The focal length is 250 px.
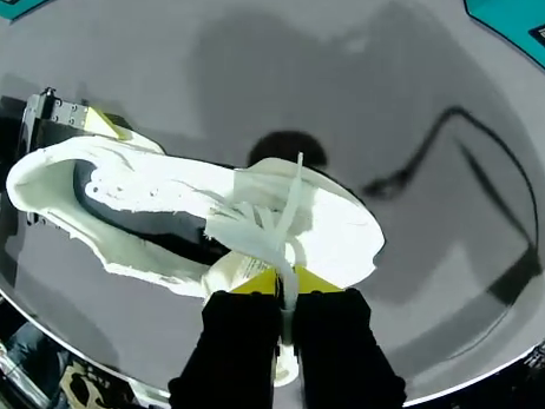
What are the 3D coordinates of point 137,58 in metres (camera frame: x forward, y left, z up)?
(0.193, 0.139, 0.141)

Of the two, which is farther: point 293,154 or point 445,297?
point 445,297

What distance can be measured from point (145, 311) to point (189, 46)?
11.79 inches

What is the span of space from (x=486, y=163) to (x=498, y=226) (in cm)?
9.0

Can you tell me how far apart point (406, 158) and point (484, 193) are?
121 millimetres

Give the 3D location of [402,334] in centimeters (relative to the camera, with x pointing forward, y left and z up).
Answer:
(25.5, -16.0, -17.0)

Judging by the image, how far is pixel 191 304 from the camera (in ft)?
0.828

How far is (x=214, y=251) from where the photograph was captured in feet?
0.755

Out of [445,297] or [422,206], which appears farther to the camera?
[445,297]

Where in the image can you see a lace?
(293, 199)

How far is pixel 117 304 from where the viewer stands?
26.4cm

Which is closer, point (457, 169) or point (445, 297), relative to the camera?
point (457, 169)

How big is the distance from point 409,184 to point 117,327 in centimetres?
40.8

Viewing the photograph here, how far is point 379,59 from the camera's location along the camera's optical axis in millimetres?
185

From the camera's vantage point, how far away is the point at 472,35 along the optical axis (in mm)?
166

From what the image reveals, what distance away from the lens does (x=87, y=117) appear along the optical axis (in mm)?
158

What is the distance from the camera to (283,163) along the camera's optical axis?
0.674ft

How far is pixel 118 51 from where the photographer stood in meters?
0.191
